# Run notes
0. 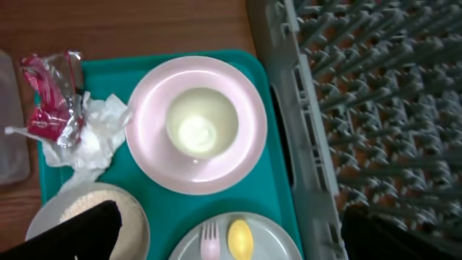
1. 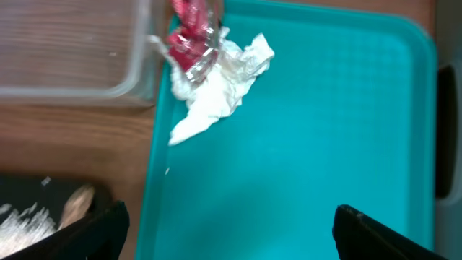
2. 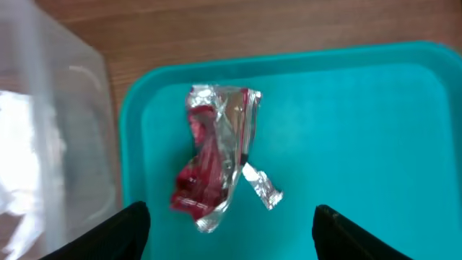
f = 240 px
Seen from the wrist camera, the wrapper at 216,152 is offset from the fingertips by 1 centimetre left.
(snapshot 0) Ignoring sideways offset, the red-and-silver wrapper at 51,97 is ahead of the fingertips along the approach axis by 17 centimetres.
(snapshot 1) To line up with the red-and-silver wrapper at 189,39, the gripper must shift left.
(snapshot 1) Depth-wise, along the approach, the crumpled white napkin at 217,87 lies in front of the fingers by 17 centimetres.
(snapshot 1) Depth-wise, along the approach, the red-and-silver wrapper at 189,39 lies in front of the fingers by 17 centimetres.
